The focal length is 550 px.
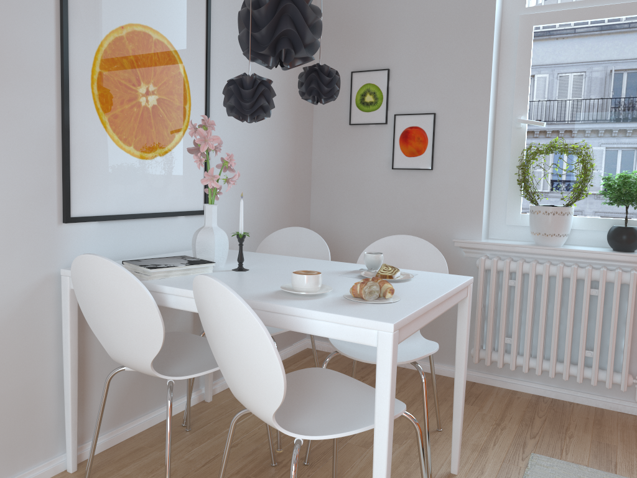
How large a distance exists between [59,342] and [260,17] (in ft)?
4.49

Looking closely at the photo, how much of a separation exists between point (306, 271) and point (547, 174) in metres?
1.86

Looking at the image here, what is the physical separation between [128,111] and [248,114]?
2.35 feet

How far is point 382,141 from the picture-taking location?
332 cm

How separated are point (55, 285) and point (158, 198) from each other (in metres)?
0.59

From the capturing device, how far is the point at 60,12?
1942 mm

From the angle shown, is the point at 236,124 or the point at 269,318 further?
the point at 236,124

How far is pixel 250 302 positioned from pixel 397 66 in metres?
2.16

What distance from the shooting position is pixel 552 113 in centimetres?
300

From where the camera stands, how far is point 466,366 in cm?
209

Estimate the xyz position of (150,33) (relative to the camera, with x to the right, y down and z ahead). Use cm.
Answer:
(-63, -83, 230)

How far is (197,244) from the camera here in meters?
2.08

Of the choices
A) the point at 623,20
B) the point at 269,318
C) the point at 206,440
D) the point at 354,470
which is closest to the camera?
the point at 269,318

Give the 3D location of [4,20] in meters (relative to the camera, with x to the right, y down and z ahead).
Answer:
(-0.96, -0.68, 1.77)

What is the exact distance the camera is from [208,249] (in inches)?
81.9

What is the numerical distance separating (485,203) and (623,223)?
2.26 ft

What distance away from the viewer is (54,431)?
205cm

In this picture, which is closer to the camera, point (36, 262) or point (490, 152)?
point (36, 262)

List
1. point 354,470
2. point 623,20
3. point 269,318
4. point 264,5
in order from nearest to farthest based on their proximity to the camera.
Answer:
point 269,318 → point 264,5 → point 354,470 → point 623,20

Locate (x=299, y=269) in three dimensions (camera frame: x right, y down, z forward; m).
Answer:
(-0.01, 0.14, 2.13)

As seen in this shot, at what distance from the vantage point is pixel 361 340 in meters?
1.41

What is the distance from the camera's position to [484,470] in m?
2.16
